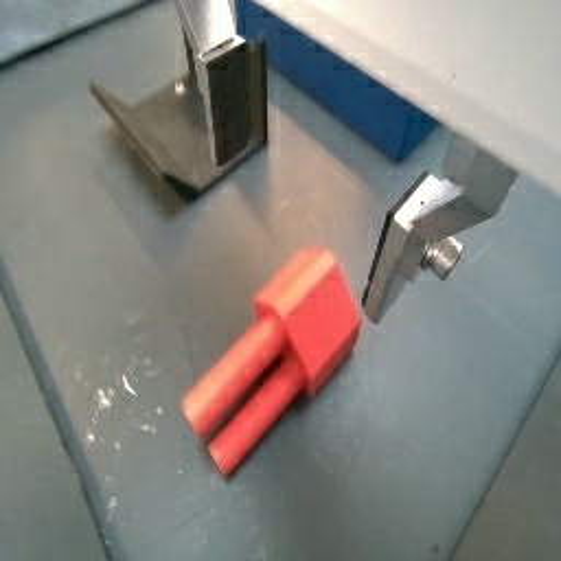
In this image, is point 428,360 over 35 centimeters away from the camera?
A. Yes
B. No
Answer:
B
